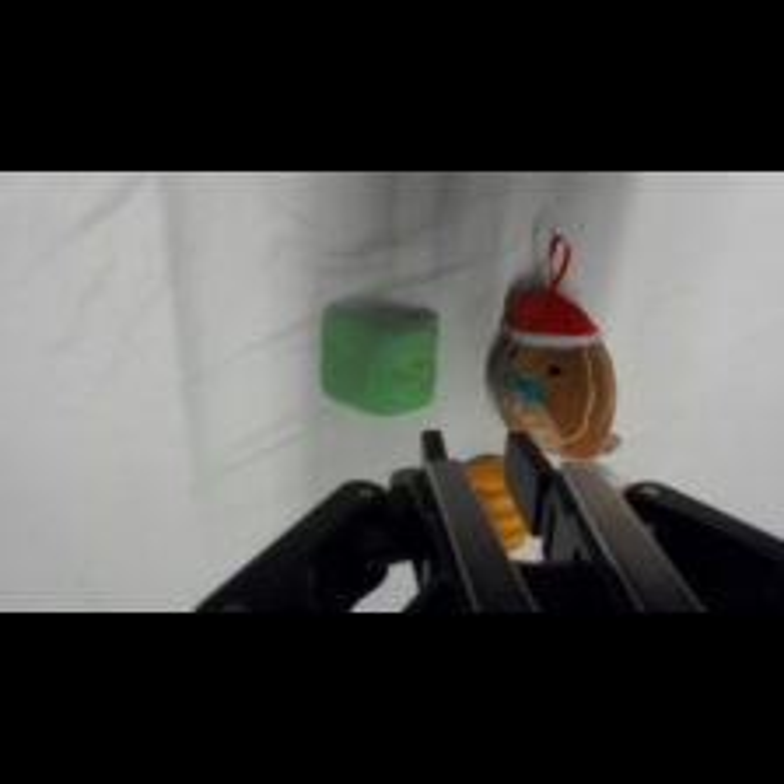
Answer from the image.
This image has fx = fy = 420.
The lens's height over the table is 37.4cm.
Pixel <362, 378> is 3.5cm above the table.
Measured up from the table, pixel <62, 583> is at 0.0cm.
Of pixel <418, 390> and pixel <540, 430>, pixel <540, 430> is higher.
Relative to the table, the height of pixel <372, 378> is 3.7cm.
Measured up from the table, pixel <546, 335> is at 6.0cm.
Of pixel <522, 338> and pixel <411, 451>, pixel <522, 338> is higher.
